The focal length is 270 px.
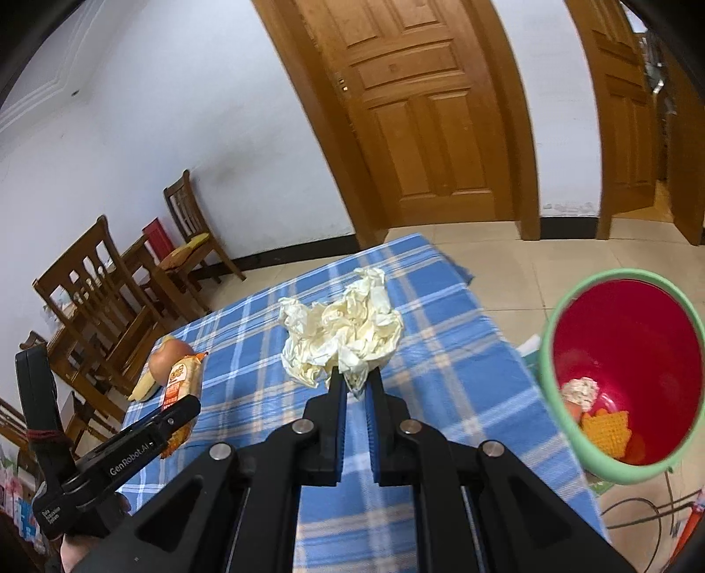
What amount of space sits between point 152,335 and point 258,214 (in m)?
0.996

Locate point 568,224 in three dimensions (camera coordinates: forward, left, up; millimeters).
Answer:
(962, -1049, 402)

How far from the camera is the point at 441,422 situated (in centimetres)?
18.6

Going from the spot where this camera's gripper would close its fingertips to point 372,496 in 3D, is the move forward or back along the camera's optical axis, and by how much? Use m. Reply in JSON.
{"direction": "forward", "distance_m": 0.031}

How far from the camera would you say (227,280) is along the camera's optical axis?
2.018m

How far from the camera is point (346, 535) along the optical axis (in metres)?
0.141

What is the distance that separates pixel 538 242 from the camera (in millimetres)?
1086

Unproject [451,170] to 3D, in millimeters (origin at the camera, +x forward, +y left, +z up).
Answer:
(1239, -521, 720)

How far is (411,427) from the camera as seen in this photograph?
3.00 inches

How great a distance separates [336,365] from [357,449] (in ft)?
0.371

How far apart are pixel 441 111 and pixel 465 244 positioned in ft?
2.305

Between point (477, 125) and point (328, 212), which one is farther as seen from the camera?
point (328, 212)

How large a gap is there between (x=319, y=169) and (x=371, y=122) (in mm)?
389

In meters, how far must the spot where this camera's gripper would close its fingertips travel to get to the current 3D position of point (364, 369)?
0.018

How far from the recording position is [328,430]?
80 millimetres

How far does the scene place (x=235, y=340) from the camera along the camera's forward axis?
36.2cm

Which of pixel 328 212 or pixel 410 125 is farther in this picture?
pixel 328 212

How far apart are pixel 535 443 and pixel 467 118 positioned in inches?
54.80

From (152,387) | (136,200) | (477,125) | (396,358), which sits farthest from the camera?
(136,200)

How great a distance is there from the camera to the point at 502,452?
2.38 inches

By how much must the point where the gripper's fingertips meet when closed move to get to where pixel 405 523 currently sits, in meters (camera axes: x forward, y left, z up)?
(0.008, -0.034, -0.110)

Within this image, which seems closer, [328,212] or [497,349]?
[497,349]

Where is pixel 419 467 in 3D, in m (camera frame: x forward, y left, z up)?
(0.062, -0.018, -0.043)

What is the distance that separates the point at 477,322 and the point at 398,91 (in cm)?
133.8

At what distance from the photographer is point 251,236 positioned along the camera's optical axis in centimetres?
173.3

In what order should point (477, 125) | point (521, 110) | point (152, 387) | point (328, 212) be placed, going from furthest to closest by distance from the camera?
point (328, 212)
point (477, 125)
point (521, 110)
point (152, 387)

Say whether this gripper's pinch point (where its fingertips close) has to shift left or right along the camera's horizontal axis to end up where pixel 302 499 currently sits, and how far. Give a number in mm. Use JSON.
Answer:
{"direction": "left", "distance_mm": 41}
